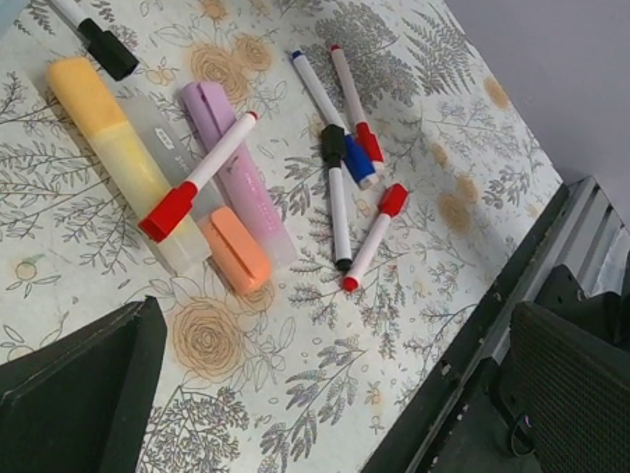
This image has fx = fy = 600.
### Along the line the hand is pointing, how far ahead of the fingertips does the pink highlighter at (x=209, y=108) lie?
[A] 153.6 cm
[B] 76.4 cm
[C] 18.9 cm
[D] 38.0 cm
C

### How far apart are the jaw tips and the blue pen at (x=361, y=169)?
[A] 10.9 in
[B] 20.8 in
A

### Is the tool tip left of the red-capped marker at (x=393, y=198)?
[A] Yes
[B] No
A

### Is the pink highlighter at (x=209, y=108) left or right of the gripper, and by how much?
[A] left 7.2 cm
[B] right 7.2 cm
A

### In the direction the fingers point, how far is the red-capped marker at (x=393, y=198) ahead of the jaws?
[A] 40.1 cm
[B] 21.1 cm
B

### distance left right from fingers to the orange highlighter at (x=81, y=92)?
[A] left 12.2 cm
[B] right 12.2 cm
A

